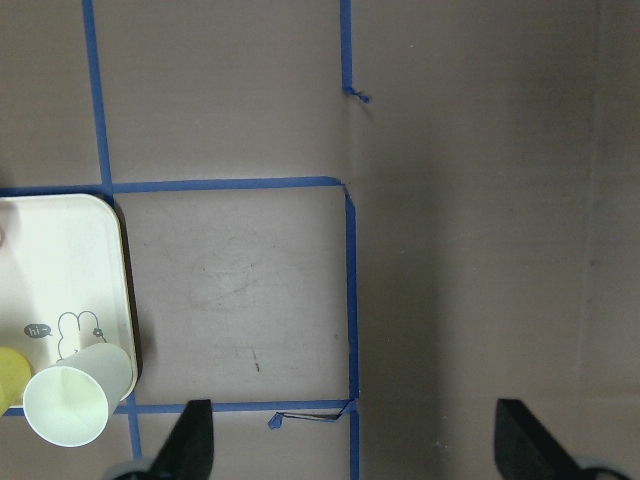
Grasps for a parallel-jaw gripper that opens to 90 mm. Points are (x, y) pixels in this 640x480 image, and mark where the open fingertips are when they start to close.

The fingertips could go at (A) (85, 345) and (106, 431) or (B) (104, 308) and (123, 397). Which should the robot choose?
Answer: A

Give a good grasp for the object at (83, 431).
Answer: [[46, 358], [117, 422]]

